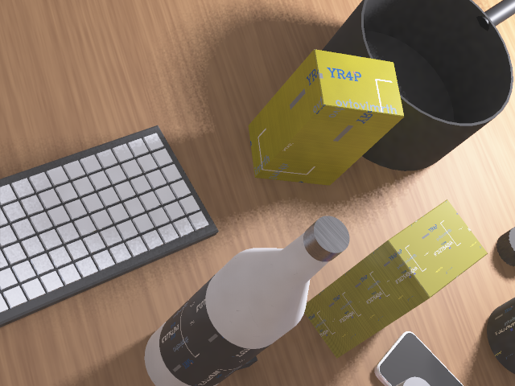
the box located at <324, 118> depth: 42.4 inches
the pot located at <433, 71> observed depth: 53.7 inches
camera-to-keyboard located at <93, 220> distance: 41.5 inches
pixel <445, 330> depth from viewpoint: 47.2 inches
